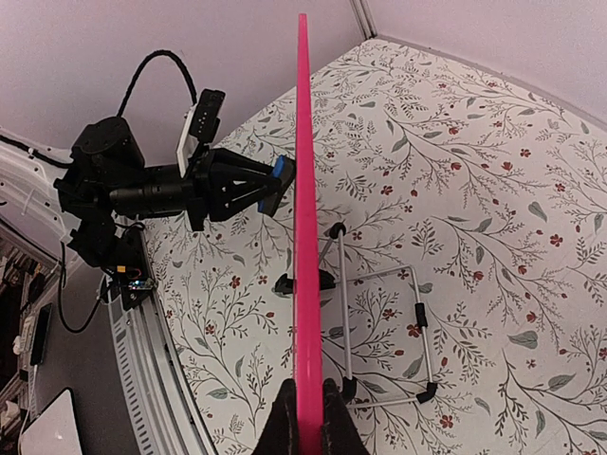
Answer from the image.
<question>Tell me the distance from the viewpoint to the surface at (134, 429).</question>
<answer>The distance from the camera to the surface at (134, 429) is 367 mm.</answer>
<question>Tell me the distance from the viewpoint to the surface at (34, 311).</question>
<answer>The distance from the camera to the surface at (34, 311) is 667 mm.</answer>
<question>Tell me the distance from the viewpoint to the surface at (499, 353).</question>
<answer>The distance from the camera to the surface at (499, 353) is 268 mm.</answer>
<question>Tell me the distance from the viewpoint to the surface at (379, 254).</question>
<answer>The distance from the camera to the surface at (379, 254) is 386 mm.</answer>
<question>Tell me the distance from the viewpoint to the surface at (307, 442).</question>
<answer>The distance from the camera to the surface at (307, 442) is 64 mm.</answer>
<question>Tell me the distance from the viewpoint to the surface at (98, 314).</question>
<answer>The distance from the camera to the surface at (98, 314) is 537 mm.</answer>
